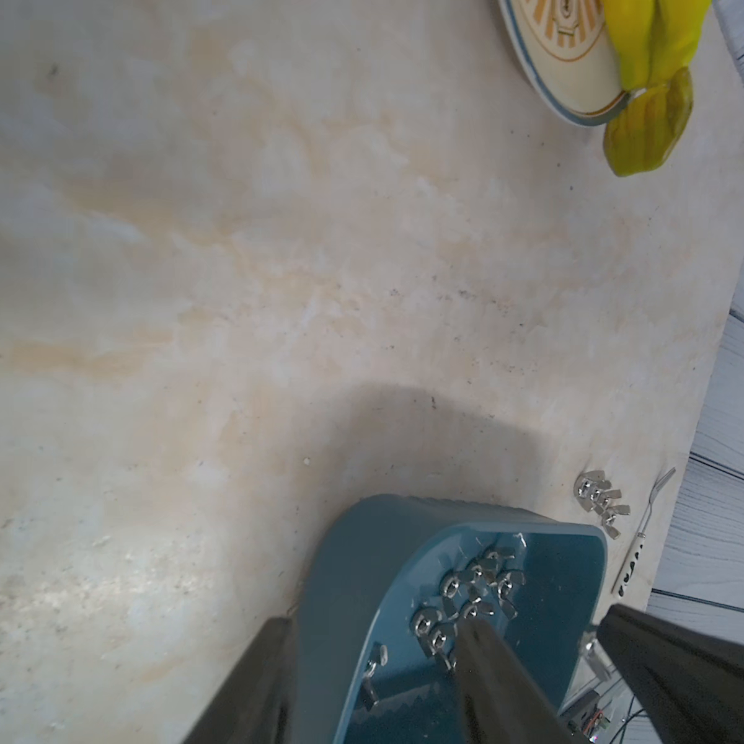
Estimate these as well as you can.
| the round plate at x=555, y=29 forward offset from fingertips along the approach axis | 242 millimeters |
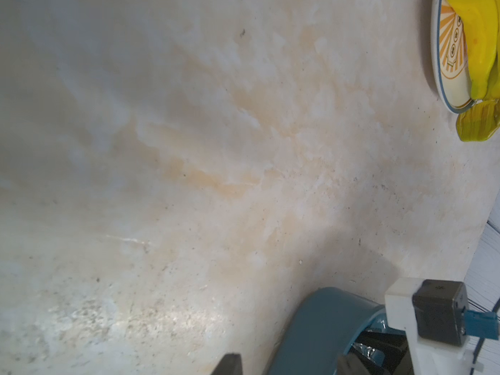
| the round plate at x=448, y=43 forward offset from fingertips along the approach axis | 256 millimeters |
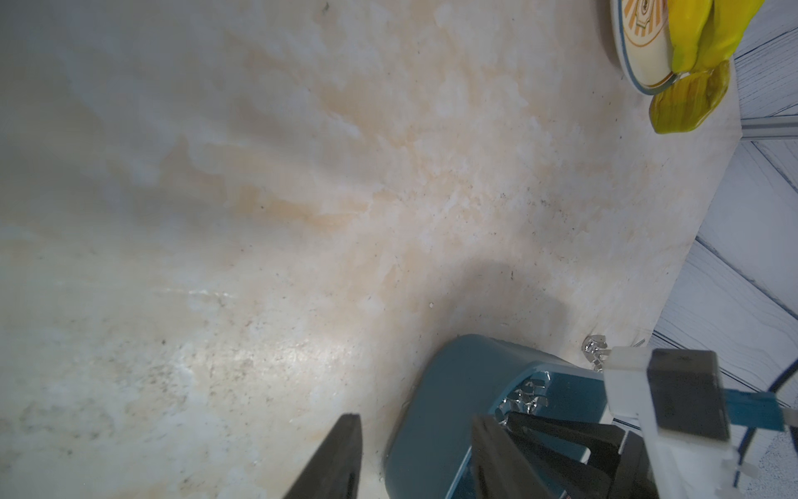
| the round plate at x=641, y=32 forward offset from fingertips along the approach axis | 227 millimeters |
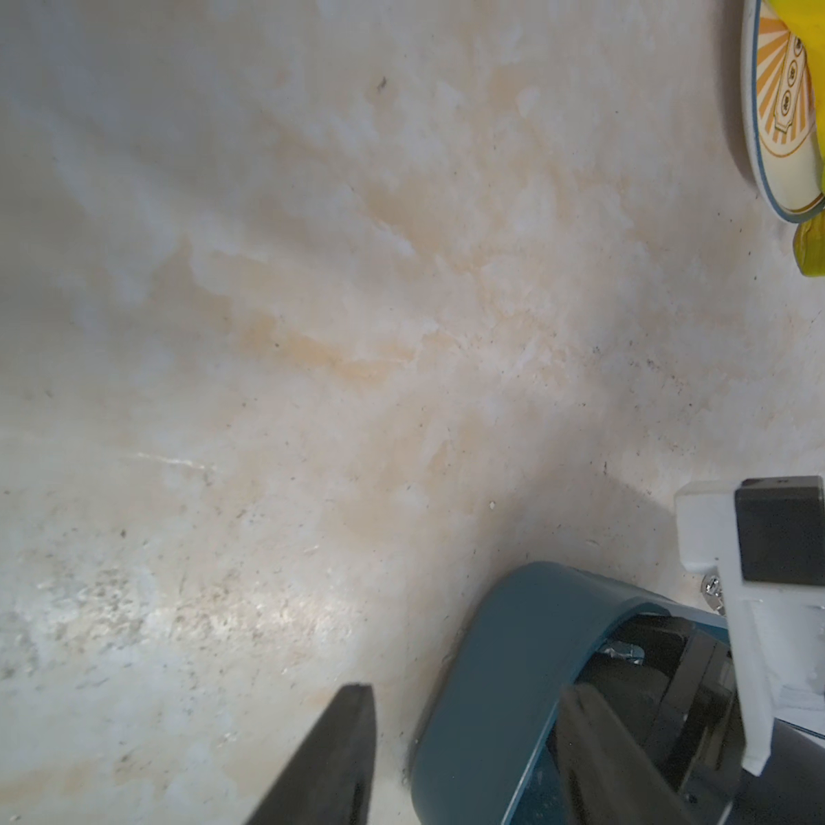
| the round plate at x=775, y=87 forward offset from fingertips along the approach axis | 256 millimeters |
